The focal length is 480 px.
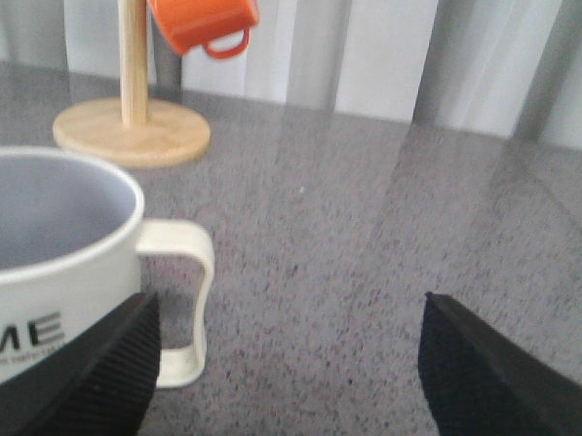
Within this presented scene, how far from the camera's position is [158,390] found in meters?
0.215

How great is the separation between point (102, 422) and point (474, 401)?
0.067 meters

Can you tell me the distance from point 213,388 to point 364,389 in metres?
0.072

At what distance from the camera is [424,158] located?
487 mm

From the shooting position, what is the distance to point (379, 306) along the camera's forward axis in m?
0.285

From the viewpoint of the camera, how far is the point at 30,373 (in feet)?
0.254

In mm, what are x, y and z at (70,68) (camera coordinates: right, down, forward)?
(-259, -176, 567)

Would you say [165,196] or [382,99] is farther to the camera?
[382,99]

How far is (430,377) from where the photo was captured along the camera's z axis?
11.1 centimetres

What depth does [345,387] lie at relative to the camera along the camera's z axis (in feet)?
0.760

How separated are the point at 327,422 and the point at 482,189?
0.303 meters

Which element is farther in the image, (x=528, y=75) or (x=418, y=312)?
(x=528, y=75)

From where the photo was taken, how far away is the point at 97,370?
0.269ft

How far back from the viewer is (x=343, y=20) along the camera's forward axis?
20.99 inches

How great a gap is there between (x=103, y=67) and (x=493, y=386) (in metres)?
0.579

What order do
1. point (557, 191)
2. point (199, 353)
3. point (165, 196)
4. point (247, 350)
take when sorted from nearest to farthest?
point (199, 353) → point (247, 350) → point (165, 196) → point (557, 191)

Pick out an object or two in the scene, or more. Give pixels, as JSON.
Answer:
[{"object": "cup", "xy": [60, 254]}]

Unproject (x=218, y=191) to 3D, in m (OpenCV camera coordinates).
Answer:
(-0.056, -0.021, 0.372)
